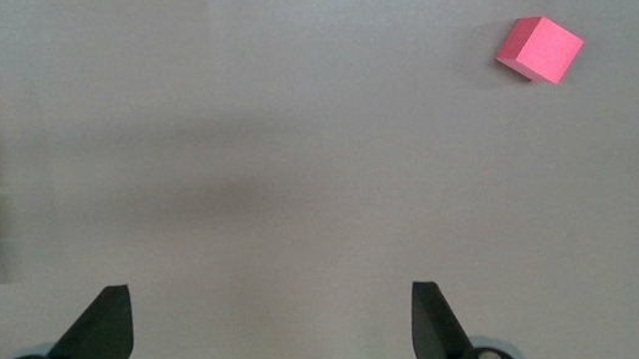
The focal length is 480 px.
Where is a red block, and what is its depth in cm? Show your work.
Pixel: (540, 48)
Endpoints: (511, 32), (568, 66)
Apparent size = √((568 - 511)² + (66 - 32)²) = 66 px
Physical size ≈ 7.9 cm
Depth = focal length · physical size / apparent size = 480 · 7.9 / 66 = 57.5 cm
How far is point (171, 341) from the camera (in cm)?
68.0
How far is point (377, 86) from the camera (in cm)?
62.6
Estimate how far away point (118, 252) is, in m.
0.655
